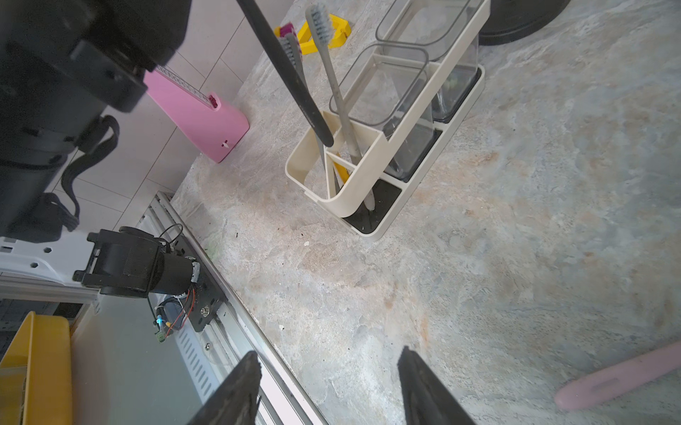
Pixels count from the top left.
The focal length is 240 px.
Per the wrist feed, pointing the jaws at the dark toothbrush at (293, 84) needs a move up.
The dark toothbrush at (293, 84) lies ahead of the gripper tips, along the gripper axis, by 12.7 cm.
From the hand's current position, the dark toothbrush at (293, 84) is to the left.
